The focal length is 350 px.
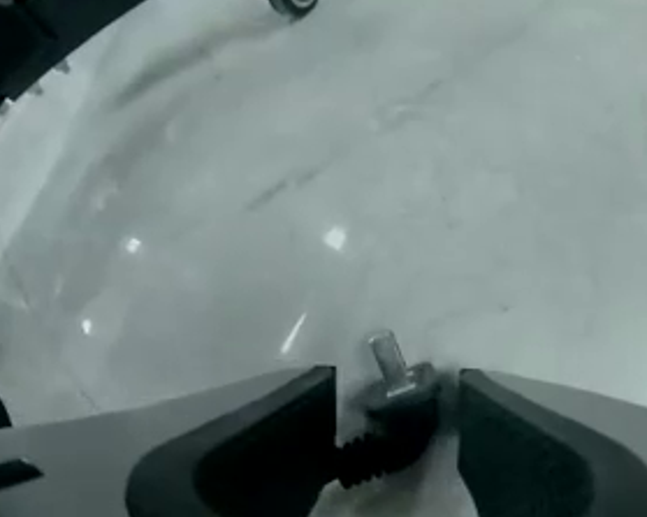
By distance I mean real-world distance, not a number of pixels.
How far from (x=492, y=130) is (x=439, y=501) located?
0.465 ft

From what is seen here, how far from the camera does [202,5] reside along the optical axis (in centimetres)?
32.2

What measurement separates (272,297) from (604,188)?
0.139 metres

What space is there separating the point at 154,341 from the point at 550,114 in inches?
8.30

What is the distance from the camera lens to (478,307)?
11.2 cm

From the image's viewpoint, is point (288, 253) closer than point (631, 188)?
No

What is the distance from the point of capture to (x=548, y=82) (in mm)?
126

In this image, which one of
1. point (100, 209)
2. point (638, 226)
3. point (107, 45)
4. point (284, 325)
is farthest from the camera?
point (107, 45)

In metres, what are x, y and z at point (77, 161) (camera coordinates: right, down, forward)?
(-0.222, -0.078, 0.285)

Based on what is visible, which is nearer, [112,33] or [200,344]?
[200,344]

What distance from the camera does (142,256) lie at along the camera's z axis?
0.638 feet

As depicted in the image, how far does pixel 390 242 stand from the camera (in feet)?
0.442

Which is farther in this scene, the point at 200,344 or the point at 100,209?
the point at 100,209

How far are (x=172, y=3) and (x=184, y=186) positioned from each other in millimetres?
351

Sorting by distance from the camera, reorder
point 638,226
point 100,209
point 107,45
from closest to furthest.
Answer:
1. point 638,226
2. point 100,209
3. point 107,45

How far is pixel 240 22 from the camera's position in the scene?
263mm

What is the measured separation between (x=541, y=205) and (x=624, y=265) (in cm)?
3.8

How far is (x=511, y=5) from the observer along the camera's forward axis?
151 millimetres

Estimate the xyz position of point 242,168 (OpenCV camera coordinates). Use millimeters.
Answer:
(-44, -47, 185)

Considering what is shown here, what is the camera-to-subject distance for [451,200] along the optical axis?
12.9 cm

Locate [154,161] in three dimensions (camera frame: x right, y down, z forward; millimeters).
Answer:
(-115, -62, 226)

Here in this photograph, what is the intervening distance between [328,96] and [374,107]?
0.104ft

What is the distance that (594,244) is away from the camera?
10.0 cm
